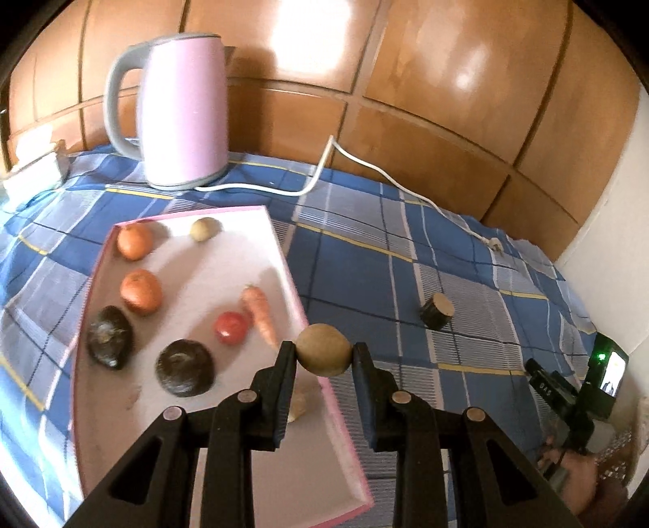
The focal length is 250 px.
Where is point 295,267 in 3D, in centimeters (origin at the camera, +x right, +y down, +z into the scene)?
(-2.8, -1.7, 26.7)

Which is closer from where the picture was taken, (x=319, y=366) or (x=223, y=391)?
(x=319, y=366)

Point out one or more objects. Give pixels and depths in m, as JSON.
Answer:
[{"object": "carrot", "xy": [260, 313], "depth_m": 0.196}, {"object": "small tan fruit", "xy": [205, 228], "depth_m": 0.246}, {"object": "red tomato", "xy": [231, 327], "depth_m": 0.175}, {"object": "shallow pink tray", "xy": [280, 262], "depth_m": 0.222}, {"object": "dull skin", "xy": [323, 352], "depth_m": 0.109}]

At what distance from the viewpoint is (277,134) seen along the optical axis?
432 millimetres

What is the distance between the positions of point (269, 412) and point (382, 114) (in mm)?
499

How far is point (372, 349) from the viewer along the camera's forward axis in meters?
0.223

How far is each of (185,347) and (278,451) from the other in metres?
0.097

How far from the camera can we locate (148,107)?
211 millimetres

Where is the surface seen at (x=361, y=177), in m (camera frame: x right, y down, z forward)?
(0.076, -0.207, 0.454)

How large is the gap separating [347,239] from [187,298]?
0.209 m

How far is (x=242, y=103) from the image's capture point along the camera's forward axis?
15.04 inches

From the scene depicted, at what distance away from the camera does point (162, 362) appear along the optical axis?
141 mm

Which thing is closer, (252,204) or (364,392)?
(364,392)

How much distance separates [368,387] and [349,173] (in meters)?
0.475

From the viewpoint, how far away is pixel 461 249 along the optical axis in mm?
383

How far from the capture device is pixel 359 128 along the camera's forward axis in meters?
0.413

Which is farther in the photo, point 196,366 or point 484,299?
point 484,299

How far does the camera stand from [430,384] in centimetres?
20.9
